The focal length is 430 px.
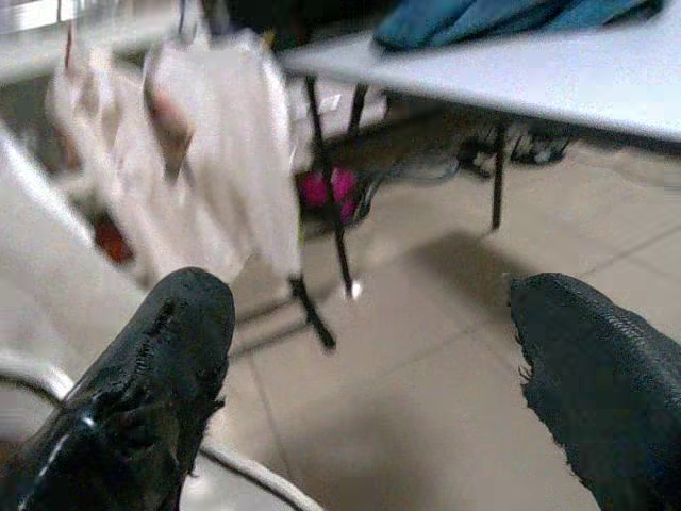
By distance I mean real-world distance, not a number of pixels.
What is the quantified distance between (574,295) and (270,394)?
1057 mm

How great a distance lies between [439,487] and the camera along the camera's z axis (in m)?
0.817

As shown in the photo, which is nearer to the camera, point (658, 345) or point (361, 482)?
point (658, 345)

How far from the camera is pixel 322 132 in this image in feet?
3.308

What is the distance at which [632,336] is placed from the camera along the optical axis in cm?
6.8

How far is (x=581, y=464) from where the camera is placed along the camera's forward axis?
7.9 cm

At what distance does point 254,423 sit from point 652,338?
40.91 inches

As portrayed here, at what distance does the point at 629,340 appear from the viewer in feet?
0.223

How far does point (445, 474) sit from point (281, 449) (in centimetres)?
35.2

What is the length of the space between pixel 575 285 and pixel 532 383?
0.026 meters

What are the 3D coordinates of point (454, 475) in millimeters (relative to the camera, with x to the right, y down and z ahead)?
(231, 434, 825)

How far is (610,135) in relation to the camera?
320mm

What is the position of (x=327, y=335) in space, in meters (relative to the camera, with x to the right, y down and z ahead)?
(-0.029, 0.225, 1.169)

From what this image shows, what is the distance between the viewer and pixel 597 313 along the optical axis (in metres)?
0.077

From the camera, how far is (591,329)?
0.075 m

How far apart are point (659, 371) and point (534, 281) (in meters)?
0.045

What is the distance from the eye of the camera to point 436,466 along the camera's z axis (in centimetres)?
84.2

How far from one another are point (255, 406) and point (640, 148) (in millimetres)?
962

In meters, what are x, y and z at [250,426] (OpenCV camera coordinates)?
(-0.206, 0.406, 0.996)
